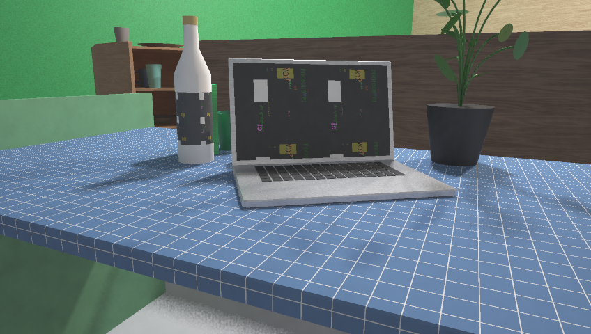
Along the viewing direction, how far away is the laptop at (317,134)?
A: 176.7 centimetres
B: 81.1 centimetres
B: 81.1 centimetres
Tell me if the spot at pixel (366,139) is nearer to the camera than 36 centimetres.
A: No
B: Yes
A: No
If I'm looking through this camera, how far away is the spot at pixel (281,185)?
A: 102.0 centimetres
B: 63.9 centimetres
B: 63.9 centimetres
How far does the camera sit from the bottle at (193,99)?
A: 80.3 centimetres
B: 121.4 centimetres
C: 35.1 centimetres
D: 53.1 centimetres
A: 80.3 centimetres
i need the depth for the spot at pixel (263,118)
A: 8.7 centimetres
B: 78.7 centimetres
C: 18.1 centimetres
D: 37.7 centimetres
B: 78.7 centimetres
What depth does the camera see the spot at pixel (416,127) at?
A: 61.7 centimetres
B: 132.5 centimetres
B: 132.5 centimetres
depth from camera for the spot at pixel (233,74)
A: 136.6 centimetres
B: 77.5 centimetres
B: 77.5 centimetres
